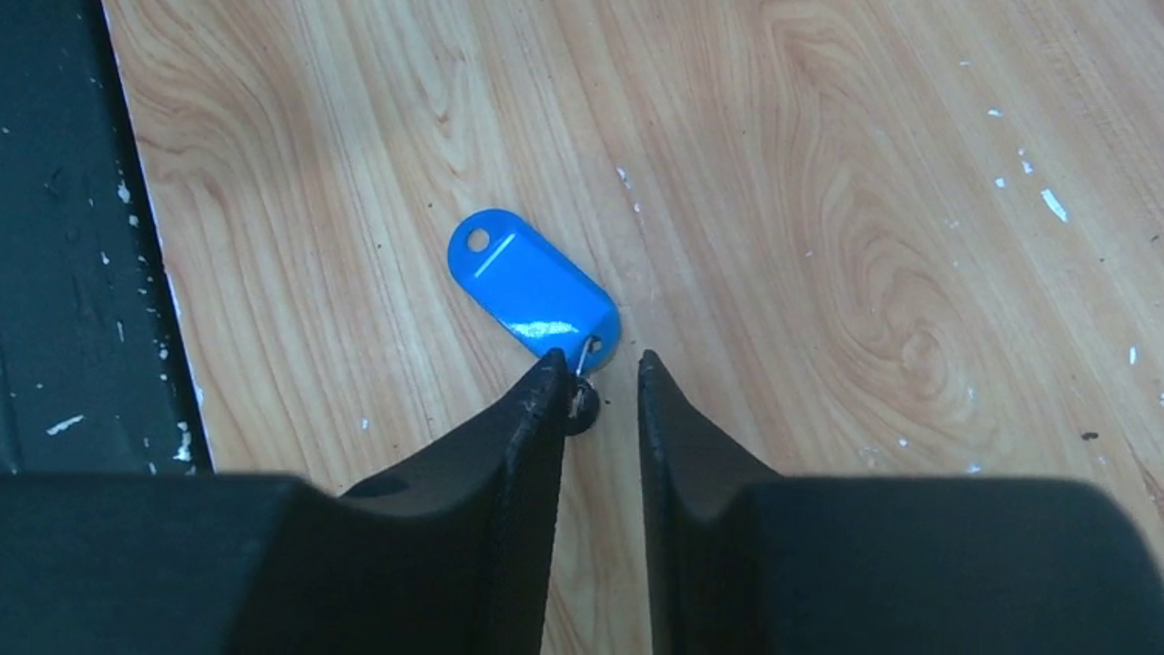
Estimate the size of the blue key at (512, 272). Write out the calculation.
Actual span ≈ 4.9 cm
Edge pixels: (459, 224), (609, 358)
Span in pixels = √((609 − 459)² + (358 − 224)²) = 201 px
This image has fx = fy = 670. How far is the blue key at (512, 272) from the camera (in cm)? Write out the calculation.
Depth = focal length × actual span / span in pixels = 670 × 4.9 / 201 = 16.3 cm
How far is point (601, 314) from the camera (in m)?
0.15
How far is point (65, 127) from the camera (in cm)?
17.8
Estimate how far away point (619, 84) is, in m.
0.17
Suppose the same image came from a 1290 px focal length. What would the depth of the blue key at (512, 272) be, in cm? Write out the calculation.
Depth = focal length × actual span / span in pixels = 1290 × 4.9 / 201 = 31.4 cm
